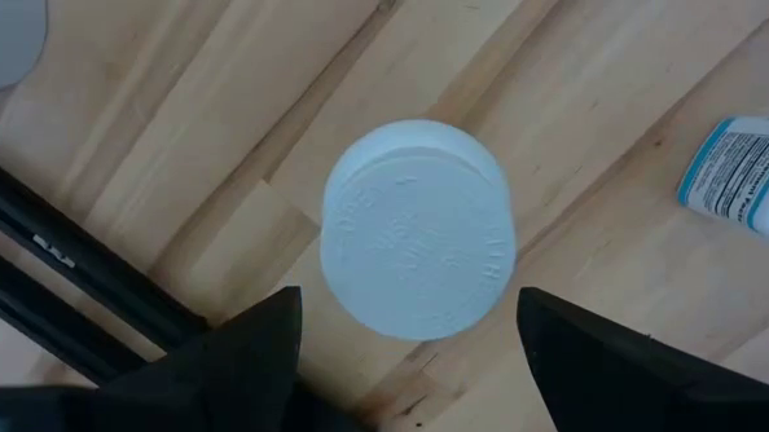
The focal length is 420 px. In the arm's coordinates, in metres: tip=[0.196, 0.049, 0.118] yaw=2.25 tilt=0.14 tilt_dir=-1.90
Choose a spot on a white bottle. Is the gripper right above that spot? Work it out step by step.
White bottle: at (735, 180)
Where the gripper would land: (417, 307)
Gap right in the picture ≈ 0.142 m
Gap up in the picture ≈ 0.025 m
Picture right, in the arm's axes = (cos(yaw), sin(yaw)) = (cos(2.25), sin(2.25)) = (-0.628, 0.778)
Picture up, in the arm's axes = (-sin(yaw), cos(yaw)) = (-0.778, -0.628)
Move = gap right × picture right + gap up × picture up = 0.142 × (-0.628, 0.778) + 0.025 × (-0.778, -0.628) = (-0.109, 0.095) m
New position = tip + move = (0.196, 0.049) + (-0.109, 0.095) = (0.087, 0.144) m
Length of the move = √((-0.109)² + 0.095²) = 0.145 m
Lined up (within 0.02 m)? 0.145 ≥ 0.02, so no
